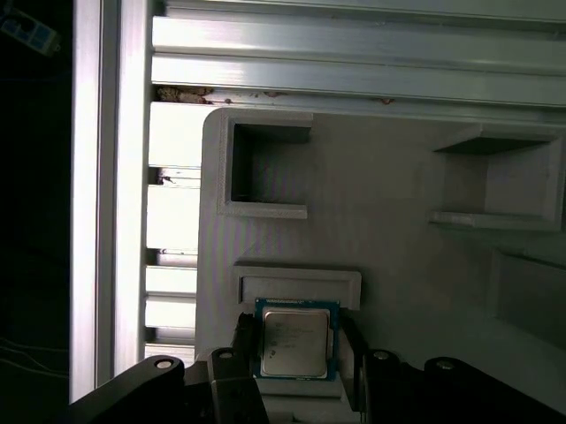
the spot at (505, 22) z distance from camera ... 6.6 in
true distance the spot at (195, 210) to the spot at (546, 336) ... 6.3 in
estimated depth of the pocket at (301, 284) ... 6.2 in
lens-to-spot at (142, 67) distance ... 6.6 in
